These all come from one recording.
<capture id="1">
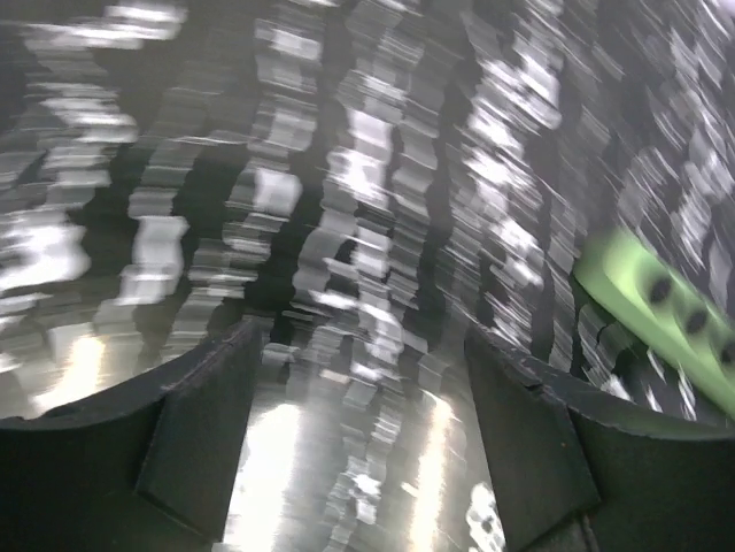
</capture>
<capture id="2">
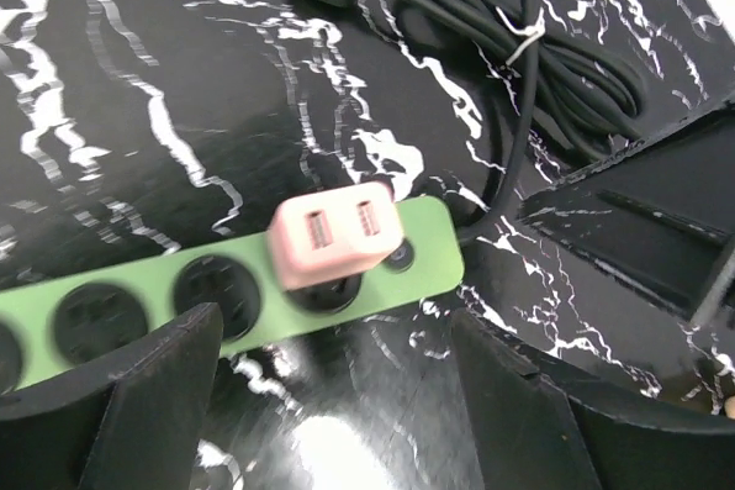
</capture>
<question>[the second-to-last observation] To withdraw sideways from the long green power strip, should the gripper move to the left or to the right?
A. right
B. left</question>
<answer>B. left</answer>
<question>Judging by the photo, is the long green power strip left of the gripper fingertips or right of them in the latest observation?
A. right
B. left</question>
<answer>B. left</answer>
